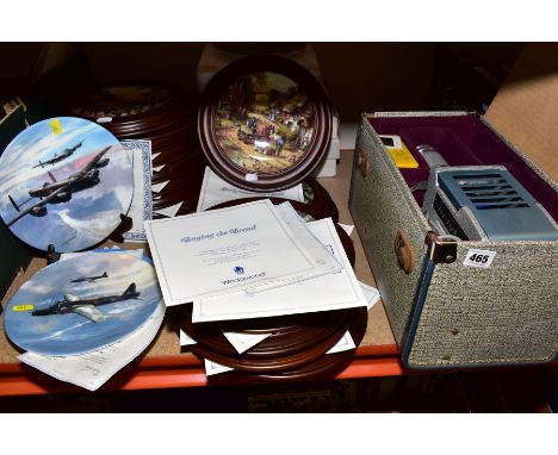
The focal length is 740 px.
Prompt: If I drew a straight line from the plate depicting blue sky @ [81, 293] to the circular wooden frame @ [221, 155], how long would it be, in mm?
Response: 350 mm

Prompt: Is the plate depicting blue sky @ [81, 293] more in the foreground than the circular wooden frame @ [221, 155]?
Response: yes

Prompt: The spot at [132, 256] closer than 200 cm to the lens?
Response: yes

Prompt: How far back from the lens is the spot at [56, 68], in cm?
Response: 122.0 cm

